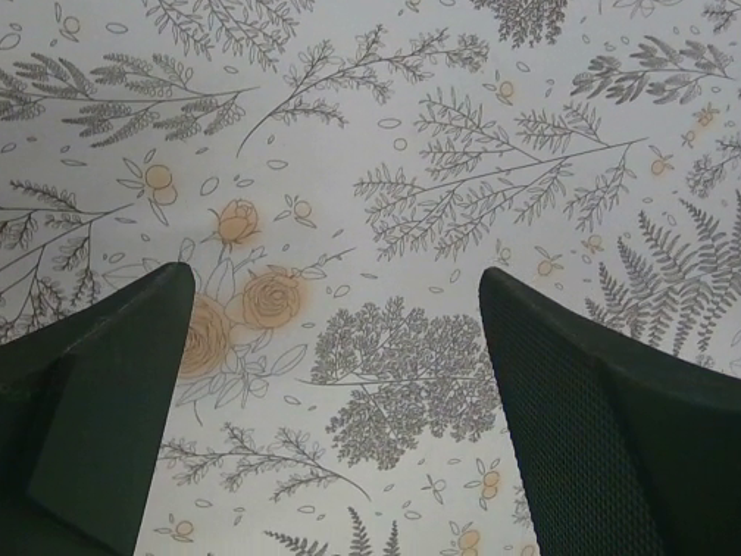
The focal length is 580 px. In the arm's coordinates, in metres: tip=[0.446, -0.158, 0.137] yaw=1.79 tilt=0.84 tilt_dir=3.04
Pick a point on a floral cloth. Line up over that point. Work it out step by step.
Floral cloth: pixel (343, 81)
Spot straight below the gripper: (252, 227)
Gap right in the picture ~ 0.040 m
Gap up in the picture ~ 0.065 m
Picture right, in the arm's axes = (cos(yaw), sin(yaw)) = (cos(1.79), sin(1.79)) = (-0.217, 0.976)
Picture up, in the arm's axes = (-sin(yaw), cos(yaw)) = (-0.976, -0.217)
Move = gap right * picture right + gap up * picture up = 0.040 * (-0.217, 0.976) + 0.065 * (-0.976, -0.217) = (-0.072, 0.025) m
Goal = tip + move = (0.446, -0.158) + (-0.072, 0.025) = (0.374, -0.133) m
Length of the move = sqrt((-0.072)**2 + 0.025**2) = 0.076 m
Lined up to begin with (within 0.02 m)? 0.076 >= 0.02, so no
